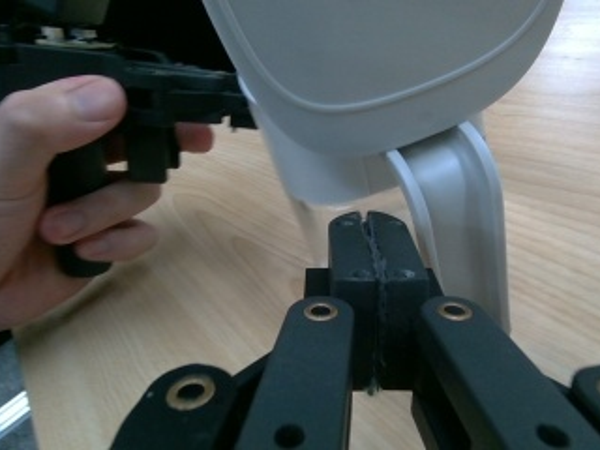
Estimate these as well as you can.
Given pixel 36,383 and the open lid located at 385,64, return the one farther from the camera. -> pixel 36,383
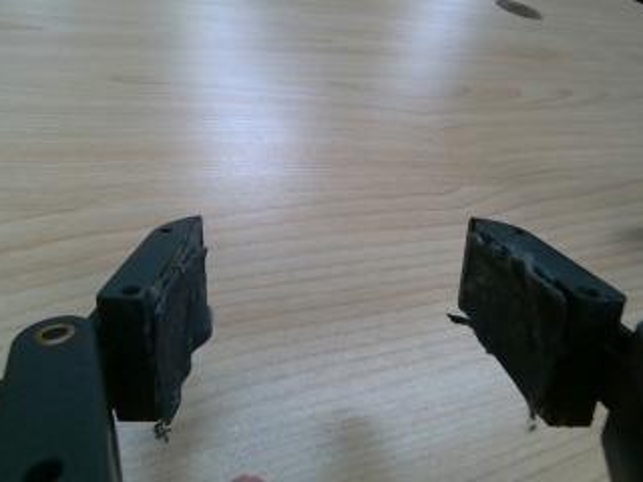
Given pixel 320,131 and pixel 479,242, return the one farther from the camera. -> pixel 320,131
